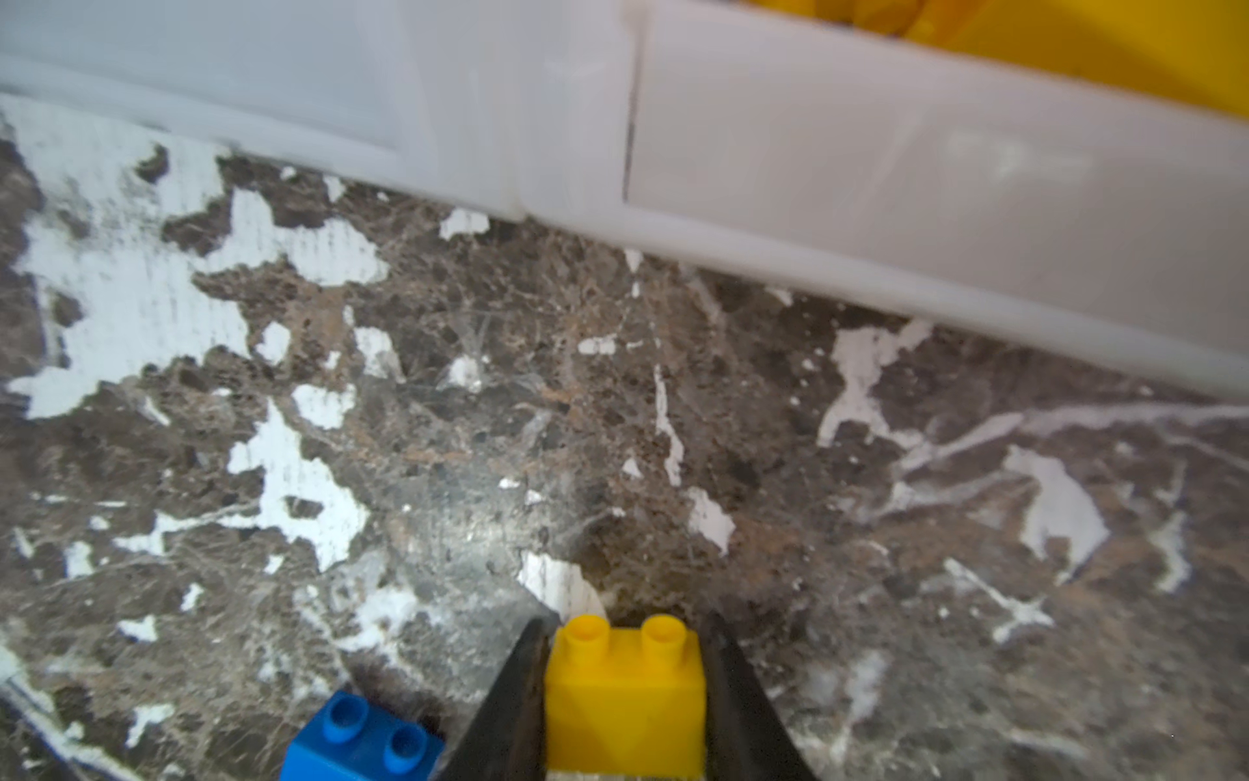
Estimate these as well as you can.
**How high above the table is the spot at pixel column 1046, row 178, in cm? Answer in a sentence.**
Its height is 4.3 cm.

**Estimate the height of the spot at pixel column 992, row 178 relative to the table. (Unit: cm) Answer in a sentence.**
Its height is 4.2 cm.

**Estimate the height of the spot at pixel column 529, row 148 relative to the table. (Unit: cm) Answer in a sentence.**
Its height is 4.0 cm.

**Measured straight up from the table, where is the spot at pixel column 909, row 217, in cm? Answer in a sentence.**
Its height is 3.9 cm.

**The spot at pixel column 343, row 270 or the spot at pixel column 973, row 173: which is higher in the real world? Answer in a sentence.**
It's the spot at pixel column 973, row 173.

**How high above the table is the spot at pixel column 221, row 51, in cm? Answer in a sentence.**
It's 3.9 cm up.

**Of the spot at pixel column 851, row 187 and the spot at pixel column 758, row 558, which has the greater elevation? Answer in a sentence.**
The spot at pixel column 851, row 187 is higher.

